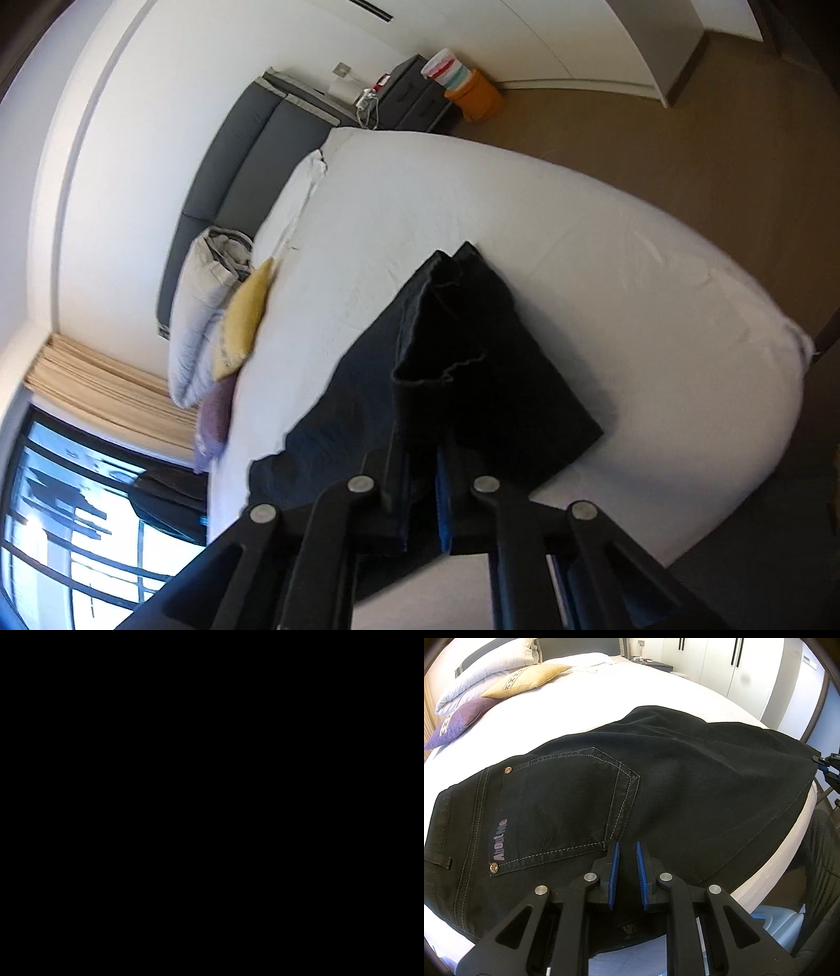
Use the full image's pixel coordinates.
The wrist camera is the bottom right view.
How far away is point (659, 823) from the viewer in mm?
148

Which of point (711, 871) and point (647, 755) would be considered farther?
point (647, 755)

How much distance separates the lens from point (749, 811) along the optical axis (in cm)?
15.1

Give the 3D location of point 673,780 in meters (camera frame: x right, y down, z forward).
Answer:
(0.052, -0.032, 0.168)

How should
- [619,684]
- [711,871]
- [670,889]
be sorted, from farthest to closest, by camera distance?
[619,684]
[711,871]
[670,889]

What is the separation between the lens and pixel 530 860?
12.8 centimetres

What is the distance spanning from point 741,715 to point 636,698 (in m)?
0.41

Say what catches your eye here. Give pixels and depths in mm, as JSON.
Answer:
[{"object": "white bed", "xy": [585, 703], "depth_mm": 393}]

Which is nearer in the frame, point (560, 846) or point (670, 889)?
point (670, 889)

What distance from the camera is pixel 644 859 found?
10.0cm

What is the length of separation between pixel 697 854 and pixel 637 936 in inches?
3.43

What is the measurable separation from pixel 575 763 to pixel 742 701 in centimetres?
146.7

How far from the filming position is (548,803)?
15.2cm

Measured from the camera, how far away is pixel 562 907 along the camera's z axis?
6.5 centimetres

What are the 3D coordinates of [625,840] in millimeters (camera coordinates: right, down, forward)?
(0, 26, 138)

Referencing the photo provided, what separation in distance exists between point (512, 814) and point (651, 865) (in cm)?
15.7

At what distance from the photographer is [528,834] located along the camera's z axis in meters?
0.14

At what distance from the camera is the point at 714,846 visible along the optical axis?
0.14 meters
